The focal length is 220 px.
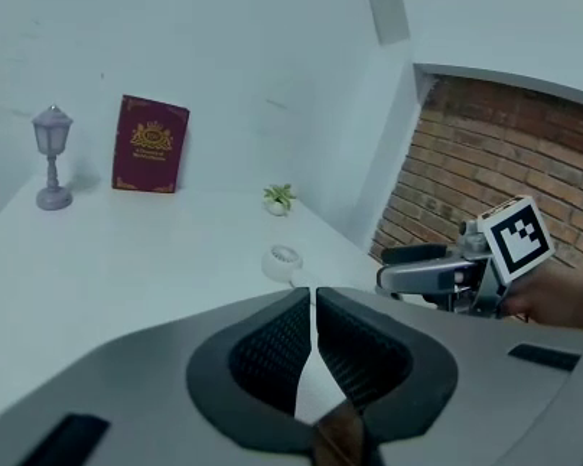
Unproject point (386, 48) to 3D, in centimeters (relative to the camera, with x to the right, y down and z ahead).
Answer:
(37.5, -72.2, 61.6)

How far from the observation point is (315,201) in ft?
2.976

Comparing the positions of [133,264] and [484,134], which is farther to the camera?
[484,134]

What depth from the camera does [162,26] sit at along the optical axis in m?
0.323

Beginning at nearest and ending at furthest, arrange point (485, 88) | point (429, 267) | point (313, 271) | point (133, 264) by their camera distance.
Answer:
point (429, 267) → point (133, 264) → point (313, 271) → point (485, 88)

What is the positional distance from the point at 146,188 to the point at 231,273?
0.334 meters

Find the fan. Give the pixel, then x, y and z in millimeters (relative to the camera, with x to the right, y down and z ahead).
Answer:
(283,263), at (-14, 52, 380)

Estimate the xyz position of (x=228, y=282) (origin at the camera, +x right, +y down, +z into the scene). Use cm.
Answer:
(-10.2, 8.2, 35.9)

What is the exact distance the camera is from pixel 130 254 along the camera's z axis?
325mm

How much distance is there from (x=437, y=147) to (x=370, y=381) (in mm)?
924

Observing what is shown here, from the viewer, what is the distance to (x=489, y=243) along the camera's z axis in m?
0.166

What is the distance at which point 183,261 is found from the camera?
361 millimetres

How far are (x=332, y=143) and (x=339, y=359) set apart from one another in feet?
2.688

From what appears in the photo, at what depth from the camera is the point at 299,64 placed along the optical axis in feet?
1.787

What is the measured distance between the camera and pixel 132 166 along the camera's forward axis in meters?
0.446

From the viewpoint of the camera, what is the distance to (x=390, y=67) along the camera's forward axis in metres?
0.623

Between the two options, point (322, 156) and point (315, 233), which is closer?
point (315, 233)

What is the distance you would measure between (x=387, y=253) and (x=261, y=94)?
546mm
